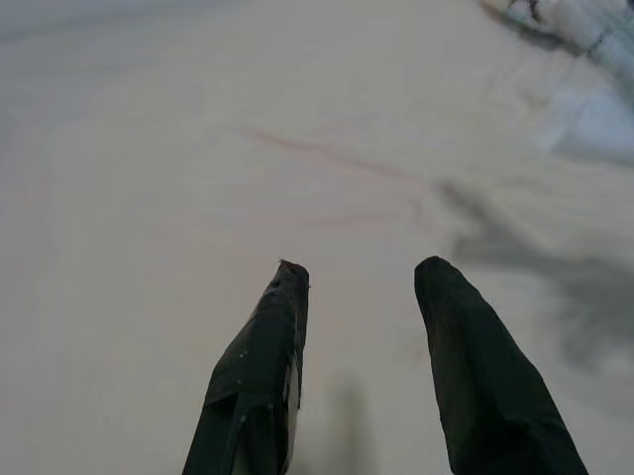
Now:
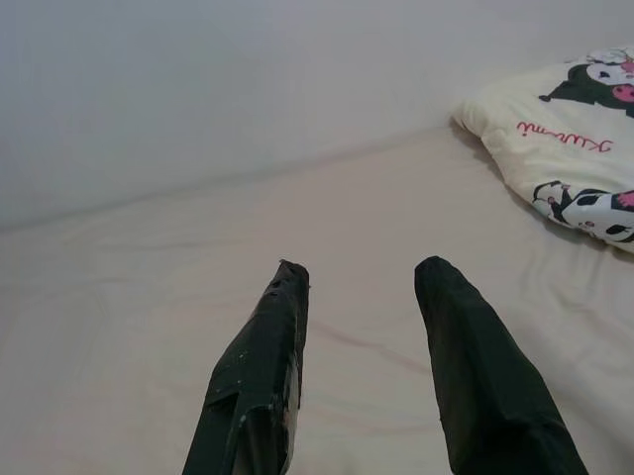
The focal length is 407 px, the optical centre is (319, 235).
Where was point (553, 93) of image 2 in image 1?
out of view
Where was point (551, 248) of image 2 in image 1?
[524, 55]
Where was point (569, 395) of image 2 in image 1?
[528, 181]
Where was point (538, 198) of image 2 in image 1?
[516, 0]
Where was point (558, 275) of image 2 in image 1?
[529, 78]
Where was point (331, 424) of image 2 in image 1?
[258, 219]
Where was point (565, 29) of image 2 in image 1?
out of view
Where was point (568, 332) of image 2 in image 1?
[534, 127]
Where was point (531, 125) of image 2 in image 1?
out of view
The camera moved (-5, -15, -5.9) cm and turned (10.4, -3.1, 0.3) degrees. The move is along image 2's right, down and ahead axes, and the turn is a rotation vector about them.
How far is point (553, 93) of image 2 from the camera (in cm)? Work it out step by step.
Same point in image 1: out of view, so can't triangulate
Depth ≈ 74.6 cm
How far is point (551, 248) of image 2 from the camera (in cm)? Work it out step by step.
Same point in image 1: (524, 55)
Lens distortion: small
Without the rotation = (524, 55) rotated by (-10.4, 3.1, -0.3) degrees = (538, 133)
Disparity in y = 133 - 248 = -115 px
Pixels from centre = 133 - 235 = -102 px
Depth = (focal length · move down - pixels from centre · move ahead) / disparity = (407 · (-15) - (-102) · (-5.9)) / (-115) = (-6105 - 601.8) / (-115) = -6706.8 / (-115) = 58.3 cm
